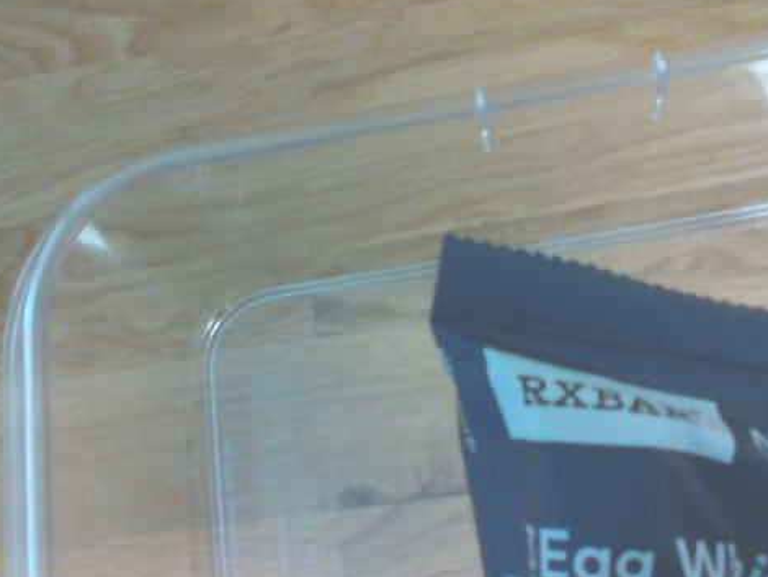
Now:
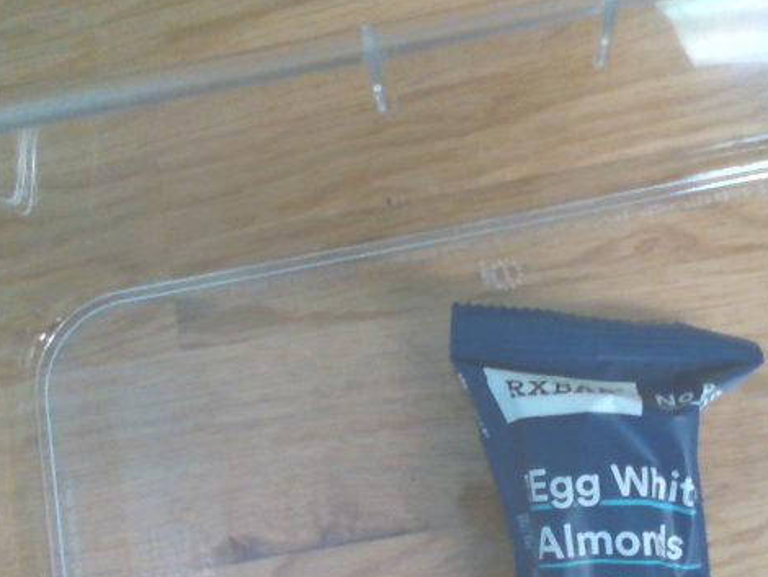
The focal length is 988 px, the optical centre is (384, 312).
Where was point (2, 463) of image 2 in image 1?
[175, 420]
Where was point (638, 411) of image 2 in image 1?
moved
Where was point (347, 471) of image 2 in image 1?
[445, 438]
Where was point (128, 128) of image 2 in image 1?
[280, 161]
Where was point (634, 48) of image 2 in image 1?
[692, 103]
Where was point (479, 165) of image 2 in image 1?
[561, 196]
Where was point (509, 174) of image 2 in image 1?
[585, 203]
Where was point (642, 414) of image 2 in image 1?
moved
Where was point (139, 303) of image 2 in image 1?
[284, 299]
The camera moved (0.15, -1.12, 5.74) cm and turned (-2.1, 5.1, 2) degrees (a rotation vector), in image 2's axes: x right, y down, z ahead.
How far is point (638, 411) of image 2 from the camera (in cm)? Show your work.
In image 1: it moved, so can't triangulate
Depth ≈ 19.8 cm
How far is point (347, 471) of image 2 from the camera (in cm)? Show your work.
In image 1: (445, 438)
Lens distortion: small
Without the rotation = (445, 438) rotated by (2.1, -5.1, -2) degrees = (361, 400)
Shift in y = 400 - 471 = -71 px
Pixels from centre = 400 - 312 = 88 px
Depth = (focal length · move down - pixels from centre · move ahead) / shift = (988 · (-1.12) - 88 · 5.74) / (-71) = (-1106.56 - 505.12) / (-71) = -1611.68 / (-71) = 22.7 cm
